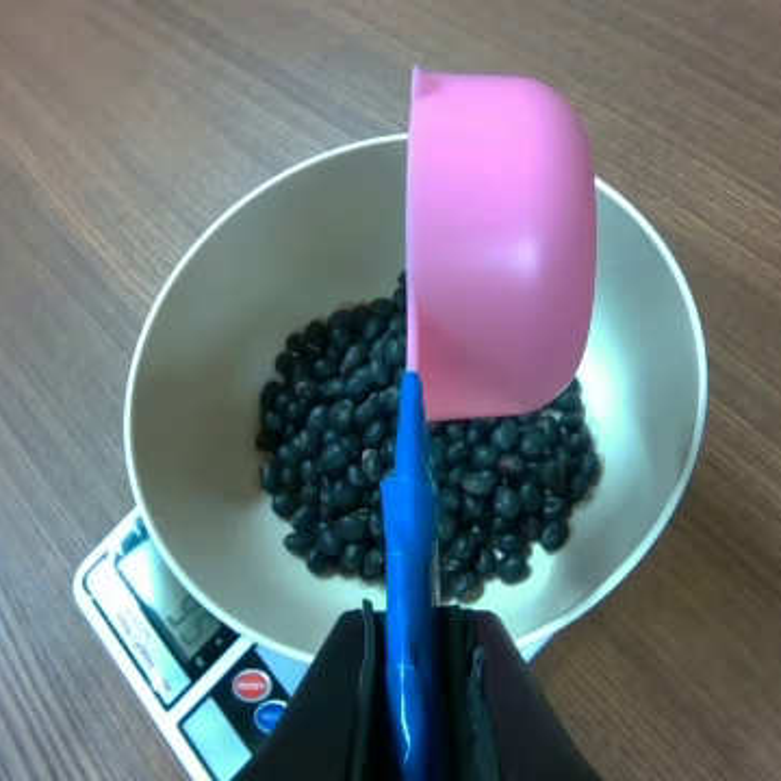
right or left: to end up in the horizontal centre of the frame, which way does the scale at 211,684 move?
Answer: Right.
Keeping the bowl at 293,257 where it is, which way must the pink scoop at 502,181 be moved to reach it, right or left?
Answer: Left.
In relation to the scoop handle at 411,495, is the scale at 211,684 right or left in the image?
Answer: Left.
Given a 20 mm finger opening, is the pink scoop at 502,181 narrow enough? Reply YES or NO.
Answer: NO.
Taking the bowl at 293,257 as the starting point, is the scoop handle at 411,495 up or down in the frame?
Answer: Down.
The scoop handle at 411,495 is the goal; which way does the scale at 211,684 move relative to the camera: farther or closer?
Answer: Closer.
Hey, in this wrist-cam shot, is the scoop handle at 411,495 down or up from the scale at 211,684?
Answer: Up.
